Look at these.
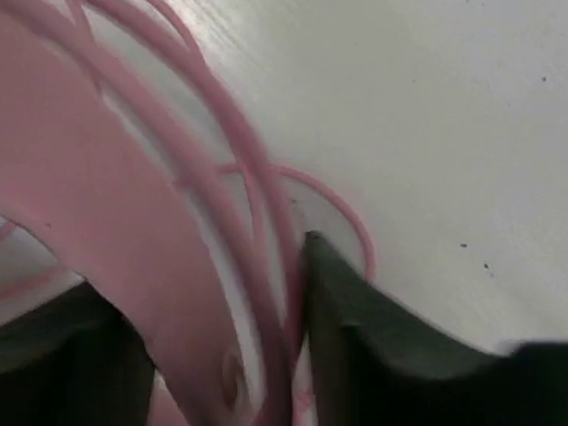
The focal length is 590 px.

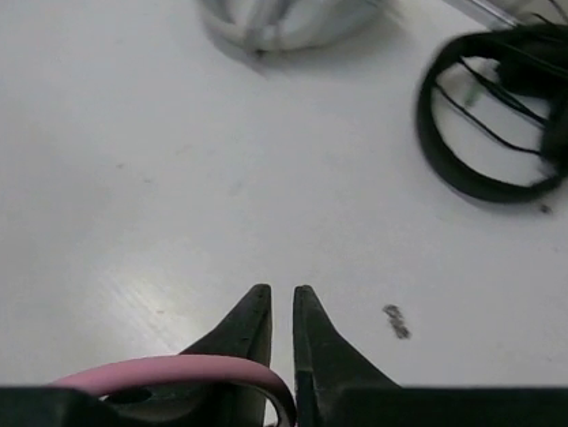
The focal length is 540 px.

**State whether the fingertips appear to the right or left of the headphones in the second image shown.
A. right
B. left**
B. left

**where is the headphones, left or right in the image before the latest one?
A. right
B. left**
B. left

